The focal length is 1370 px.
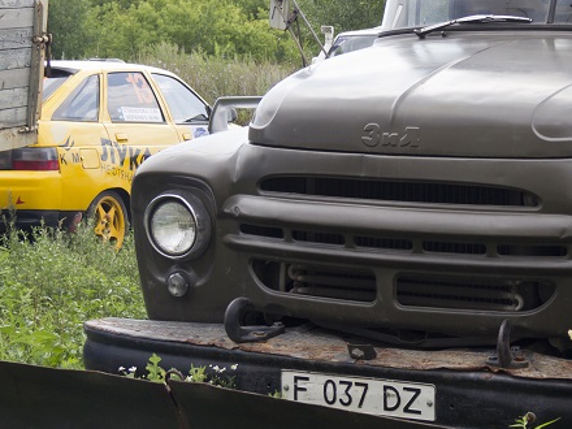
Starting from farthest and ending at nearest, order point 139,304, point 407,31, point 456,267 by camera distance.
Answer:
1. point 139,304
2. point 407,31
3. point 456,267

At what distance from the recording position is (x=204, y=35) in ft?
168

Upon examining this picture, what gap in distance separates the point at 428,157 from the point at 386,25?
1.75 m

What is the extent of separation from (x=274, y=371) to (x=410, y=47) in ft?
5.10

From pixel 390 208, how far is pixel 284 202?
0.39 meters

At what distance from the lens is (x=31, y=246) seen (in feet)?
31.3

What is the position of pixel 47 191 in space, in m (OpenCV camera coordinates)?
(-1.70, -0.17, 10.07)

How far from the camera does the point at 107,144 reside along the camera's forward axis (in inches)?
415

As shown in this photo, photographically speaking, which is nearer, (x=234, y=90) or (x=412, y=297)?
(x=412, y=297)

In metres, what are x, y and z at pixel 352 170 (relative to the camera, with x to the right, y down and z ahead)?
(0.21, -0.13, 4.20)

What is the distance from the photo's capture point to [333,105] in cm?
437

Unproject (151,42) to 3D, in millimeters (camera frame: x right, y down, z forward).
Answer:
(-4660, -6022, 48501)

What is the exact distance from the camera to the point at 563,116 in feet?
13.1

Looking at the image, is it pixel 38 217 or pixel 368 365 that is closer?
pixel 368 365

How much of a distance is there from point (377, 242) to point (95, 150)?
6.51 metres

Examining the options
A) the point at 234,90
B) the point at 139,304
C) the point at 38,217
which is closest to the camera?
the point at 139,304

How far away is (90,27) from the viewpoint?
4436 cm

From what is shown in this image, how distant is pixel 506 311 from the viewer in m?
3.99

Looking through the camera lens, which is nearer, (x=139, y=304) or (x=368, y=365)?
(x=368, y=365)

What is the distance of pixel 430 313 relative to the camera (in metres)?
4.07

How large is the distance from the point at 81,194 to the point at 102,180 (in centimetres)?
23

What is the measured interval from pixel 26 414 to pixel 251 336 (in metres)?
0.73

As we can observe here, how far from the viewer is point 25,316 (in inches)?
289
